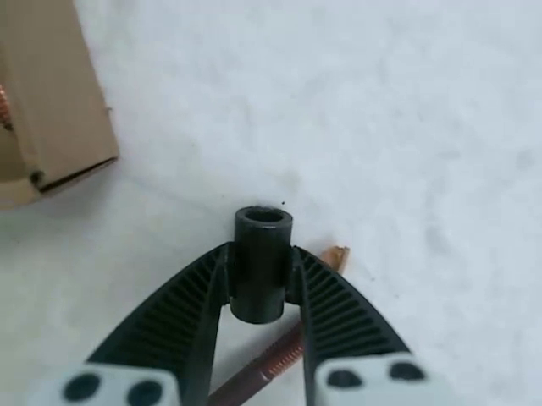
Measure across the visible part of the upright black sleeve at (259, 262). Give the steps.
True span ≈ 4.2 cm
Edges: (252, 323), (267, 207)
Span in the image = √((267 - 252)² + (323 - 207)²) = 117 px
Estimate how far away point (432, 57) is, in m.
0.134
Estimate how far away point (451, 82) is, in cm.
13.5
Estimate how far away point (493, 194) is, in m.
0.146
